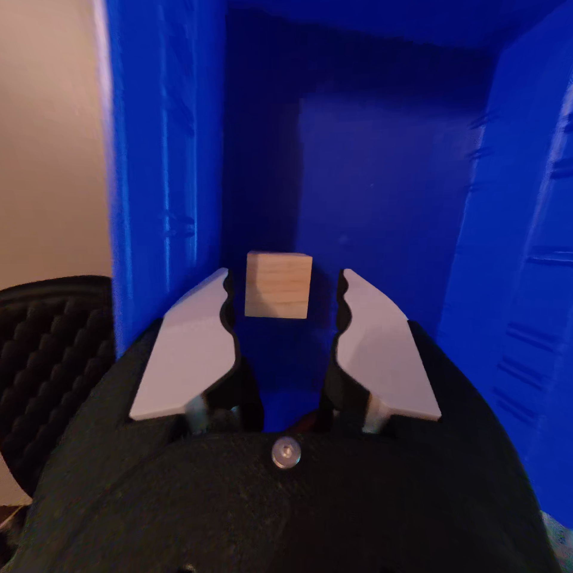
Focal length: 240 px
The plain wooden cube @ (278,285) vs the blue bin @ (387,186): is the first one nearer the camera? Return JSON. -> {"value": true}
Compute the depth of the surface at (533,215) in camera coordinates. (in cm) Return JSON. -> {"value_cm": 14.2}
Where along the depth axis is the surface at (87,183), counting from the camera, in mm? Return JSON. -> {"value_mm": 163}
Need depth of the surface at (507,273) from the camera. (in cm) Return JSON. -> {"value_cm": 15.5}
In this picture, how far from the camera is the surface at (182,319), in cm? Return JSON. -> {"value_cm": 9.0}
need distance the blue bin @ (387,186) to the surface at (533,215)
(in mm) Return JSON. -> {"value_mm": 86}
